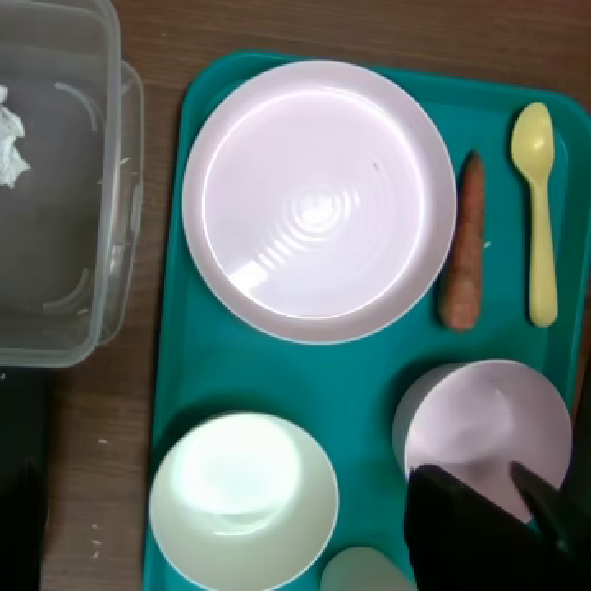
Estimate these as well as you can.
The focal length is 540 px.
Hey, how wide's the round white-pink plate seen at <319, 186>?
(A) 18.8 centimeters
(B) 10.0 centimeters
A

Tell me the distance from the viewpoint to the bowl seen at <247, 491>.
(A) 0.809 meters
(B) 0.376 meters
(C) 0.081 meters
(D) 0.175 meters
B

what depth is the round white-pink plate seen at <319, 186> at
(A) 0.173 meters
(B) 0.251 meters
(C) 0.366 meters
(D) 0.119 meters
C

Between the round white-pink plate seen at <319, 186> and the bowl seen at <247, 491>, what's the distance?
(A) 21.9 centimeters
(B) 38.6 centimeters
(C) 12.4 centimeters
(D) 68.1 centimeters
A

